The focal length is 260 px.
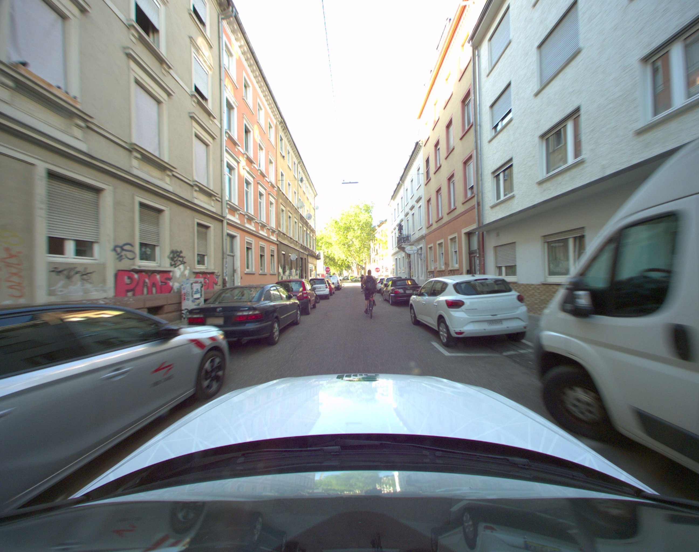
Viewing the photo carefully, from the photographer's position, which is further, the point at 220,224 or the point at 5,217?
the point at 220,224

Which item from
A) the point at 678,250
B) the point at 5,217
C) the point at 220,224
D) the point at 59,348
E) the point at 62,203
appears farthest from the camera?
the point at 220,224

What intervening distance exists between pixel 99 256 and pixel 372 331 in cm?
712

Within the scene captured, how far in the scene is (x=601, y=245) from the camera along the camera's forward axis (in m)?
2.16

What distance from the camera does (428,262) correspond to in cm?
2037

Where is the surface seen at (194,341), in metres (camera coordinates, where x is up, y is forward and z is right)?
(-0.83, 3.25, -1.99)

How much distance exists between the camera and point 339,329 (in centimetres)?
753

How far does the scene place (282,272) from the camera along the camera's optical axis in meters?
22.3

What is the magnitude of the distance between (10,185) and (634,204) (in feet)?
28.7

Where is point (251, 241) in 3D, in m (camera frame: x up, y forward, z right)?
(1.95, 15.71, -6.19)

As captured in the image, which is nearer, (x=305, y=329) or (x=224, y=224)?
(x=305, y=329)

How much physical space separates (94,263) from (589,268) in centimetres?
929

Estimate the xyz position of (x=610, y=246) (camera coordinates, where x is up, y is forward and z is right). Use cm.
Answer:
(22, 205, 201)

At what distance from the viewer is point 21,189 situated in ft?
16.0

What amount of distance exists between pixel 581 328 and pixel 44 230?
8.76 meters

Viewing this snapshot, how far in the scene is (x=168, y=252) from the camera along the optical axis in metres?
8.62

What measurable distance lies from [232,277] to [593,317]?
1410cm

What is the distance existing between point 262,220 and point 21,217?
12568mm

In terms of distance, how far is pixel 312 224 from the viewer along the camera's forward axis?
3884cm

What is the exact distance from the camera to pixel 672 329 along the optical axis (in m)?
1.64

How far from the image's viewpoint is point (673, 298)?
1.62 metres

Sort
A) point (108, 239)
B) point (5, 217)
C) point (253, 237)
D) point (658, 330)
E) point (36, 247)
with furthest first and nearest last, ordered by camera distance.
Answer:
point (253, 237) > point (108, 239) > point (36, 247) > point (5, 217) > point (658, 330)

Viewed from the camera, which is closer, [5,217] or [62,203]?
[5,217]
